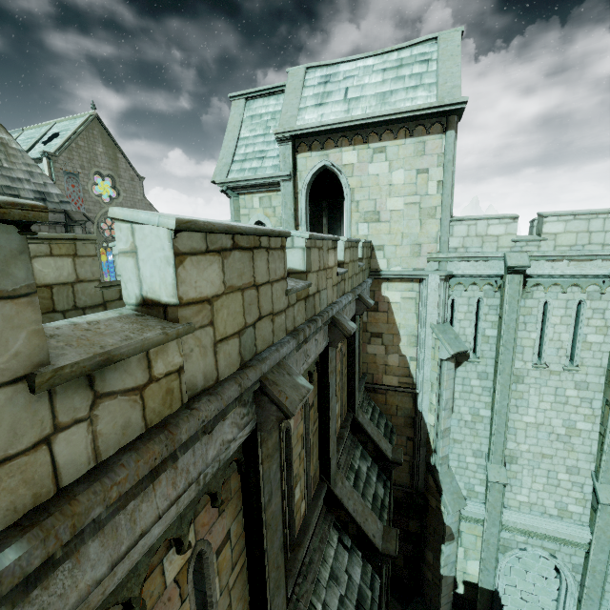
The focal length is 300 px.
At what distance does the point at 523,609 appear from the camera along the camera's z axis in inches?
515

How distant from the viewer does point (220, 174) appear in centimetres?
1360

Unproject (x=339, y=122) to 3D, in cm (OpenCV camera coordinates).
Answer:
(128, -674, 1127)

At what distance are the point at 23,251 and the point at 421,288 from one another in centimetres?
1203

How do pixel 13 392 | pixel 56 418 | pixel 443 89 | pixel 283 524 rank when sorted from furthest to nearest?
pixel 443 89, pixel 283 524, pixel 56 418, pixel 13 392

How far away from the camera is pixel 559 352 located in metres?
11.0

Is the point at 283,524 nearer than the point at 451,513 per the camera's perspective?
Yes

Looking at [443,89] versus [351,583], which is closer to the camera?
[351,583]

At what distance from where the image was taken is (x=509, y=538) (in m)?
12.3

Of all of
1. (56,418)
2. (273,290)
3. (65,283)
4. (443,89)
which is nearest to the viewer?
(56,418)

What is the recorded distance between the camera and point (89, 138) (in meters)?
34.6

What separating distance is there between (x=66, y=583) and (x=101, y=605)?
2.14 feet

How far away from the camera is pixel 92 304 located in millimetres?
5137

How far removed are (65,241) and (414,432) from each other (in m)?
13.5

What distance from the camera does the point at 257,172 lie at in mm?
13094

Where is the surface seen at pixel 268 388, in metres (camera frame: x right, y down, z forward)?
(-0.41, 0.93, 3.40)

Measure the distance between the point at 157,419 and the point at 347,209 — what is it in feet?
38.0

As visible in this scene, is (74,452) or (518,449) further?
(518,449)

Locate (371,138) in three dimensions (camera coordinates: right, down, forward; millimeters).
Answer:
(2532, -6356, 11656)

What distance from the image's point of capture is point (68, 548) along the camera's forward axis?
153cm

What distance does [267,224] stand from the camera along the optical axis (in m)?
13.7

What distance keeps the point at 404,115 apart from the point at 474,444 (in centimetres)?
1283

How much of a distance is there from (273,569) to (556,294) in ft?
39.6
